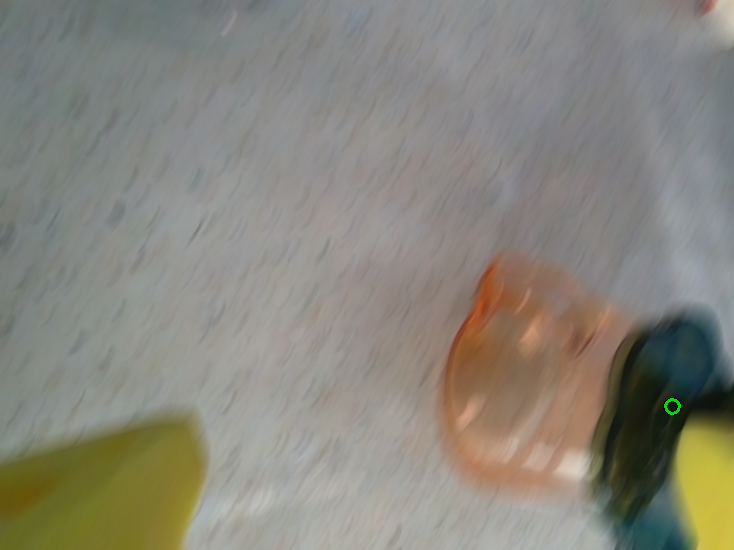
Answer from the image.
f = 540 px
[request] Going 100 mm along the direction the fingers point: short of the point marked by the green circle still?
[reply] No.
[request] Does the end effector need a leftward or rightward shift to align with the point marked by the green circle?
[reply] Right.
